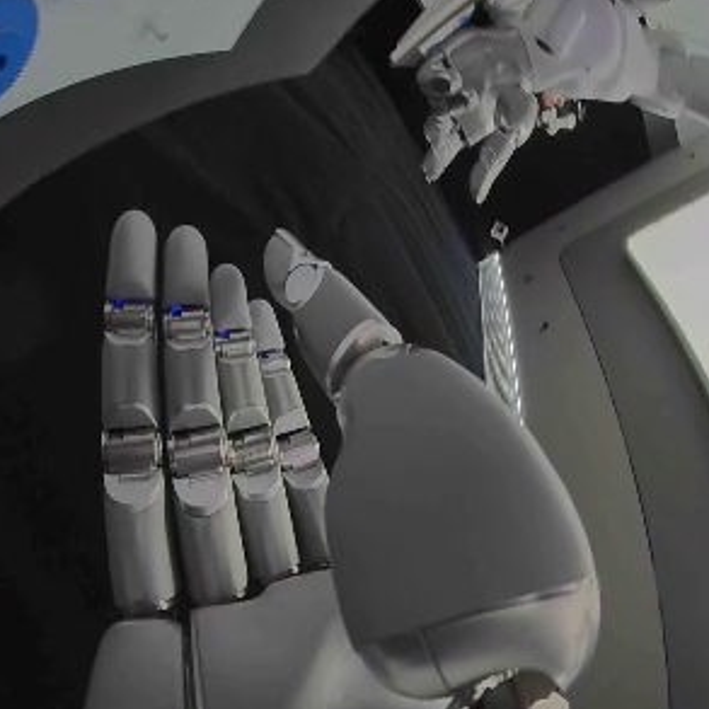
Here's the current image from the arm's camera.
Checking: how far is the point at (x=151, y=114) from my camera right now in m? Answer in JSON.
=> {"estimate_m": 0.30}
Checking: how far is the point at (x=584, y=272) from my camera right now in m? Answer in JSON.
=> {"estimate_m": 2.08}
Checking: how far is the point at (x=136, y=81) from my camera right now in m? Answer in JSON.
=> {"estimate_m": 0.24}
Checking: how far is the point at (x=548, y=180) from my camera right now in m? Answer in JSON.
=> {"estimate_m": 2.49}
